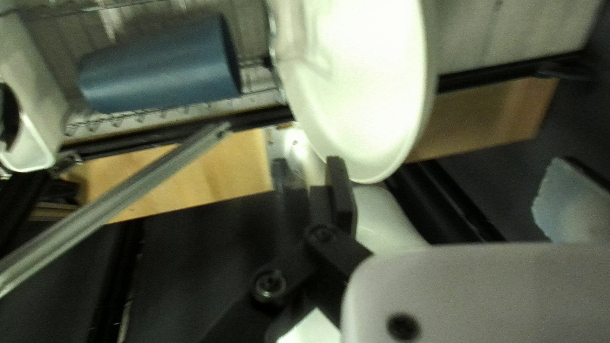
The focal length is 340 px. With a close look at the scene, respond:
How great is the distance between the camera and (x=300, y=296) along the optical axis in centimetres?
10.2

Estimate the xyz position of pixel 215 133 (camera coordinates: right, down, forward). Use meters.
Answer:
(-0.102, -0.042, 0.399)

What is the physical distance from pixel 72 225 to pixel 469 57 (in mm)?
505

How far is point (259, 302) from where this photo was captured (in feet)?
0.310

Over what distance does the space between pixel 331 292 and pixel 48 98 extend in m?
0.412

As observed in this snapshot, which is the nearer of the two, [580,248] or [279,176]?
[580,248]

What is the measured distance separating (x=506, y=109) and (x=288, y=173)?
1.213 feet

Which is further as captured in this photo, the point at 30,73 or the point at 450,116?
the point at 450,116

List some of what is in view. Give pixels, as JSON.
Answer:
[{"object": "plate", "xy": [362, 83]}]

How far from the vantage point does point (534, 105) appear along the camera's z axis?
561mm

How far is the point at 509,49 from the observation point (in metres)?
0.471

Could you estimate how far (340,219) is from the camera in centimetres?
11.3

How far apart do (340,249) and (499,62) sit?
0.494 m

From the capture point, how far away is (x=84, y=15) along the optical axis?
14.49 inches

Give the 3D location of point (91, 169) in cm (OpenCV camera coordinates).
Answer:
(-30.3, 0.1, 49.0)

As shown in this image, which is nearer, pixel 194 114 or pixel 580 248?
pixel 580 248

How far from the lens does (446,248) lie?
0.084m

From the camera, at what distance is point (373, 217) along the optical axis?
361 millimetres
